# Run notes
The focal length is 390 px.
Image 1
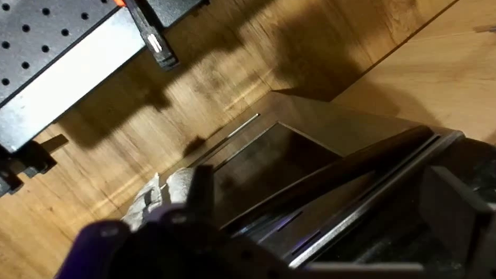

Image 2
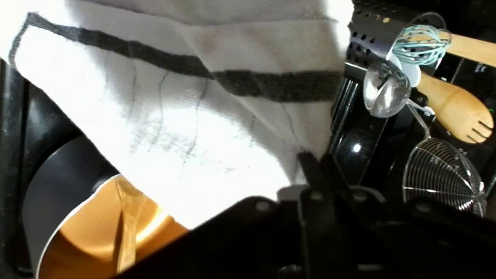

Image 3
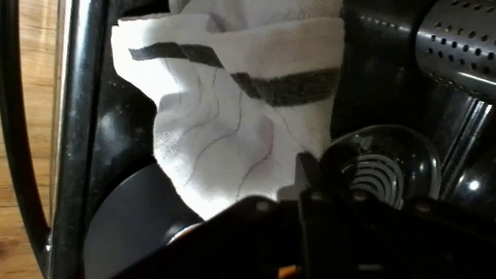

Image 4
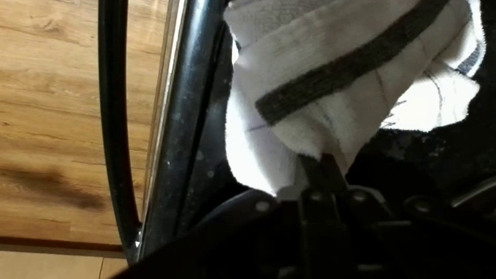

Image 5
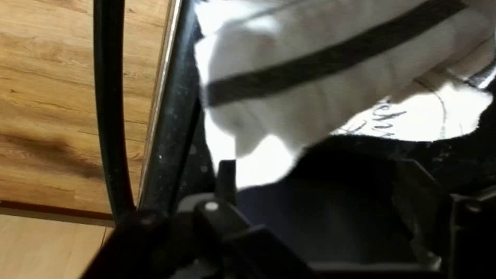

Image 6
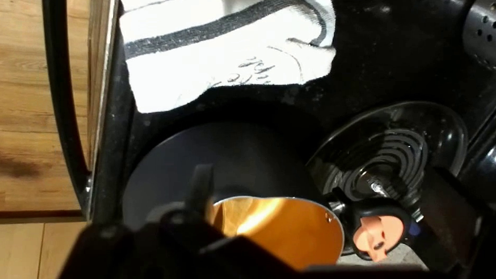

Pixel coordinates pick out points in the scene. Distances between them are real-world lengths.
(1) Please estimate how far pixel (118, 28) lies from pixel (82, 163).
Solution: 0.241 m
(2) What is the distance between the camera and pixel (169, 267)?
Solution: 0.115 m
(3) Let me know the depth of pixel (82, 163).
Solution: 0.508 m
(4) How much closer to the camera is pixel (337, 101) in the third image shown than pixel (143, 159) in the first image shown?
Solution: 0.779 m
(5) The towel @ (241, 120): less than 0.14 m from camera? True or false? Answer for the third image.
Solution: false
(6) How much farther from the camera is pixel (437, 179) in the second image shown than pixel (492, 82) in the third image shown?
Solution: 0.079 m
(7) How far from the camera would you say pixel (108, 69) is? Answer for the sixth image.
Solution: 0.362 m
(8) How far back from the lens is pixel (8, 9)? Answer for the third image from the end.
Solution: 1.083 m
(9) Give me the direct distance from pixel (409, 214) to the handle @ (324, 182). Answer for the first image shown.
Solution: 0.086 m
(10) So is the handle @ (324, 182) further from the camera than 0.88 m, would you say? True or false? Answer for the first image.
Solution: false
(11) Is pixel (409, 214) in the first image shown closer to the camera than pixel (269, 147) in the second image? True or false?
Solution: false
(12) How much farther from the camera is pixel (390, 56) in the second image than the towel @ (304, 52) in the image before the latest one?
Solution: 0.291 m
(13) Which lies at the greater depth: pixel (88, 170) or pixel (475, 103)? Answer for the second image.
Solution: pixel (475, 103)
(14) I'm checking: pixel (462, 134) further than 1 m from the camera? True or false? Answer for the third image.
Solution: false
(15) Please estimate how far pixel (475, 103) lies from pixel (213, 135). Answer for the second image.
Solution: 0.410 m
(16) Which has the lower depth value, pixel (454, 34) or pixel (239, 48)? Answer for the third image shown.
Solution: pixel (239, 48)
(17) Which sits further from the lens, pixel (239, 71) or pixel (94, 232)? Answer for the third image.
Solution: pixel (94, 232)
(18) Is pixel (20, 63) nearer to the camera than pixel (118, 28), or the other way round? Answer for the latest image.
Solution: pixel (118, 28)
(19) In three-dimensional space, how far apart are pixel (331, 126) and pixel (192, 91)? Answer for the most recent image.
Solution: 0.241 m
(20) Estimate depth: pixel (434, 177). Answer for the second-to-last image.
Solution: 0.359 m
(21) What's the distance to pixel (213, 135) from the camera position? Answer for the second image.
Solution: 0.197 m
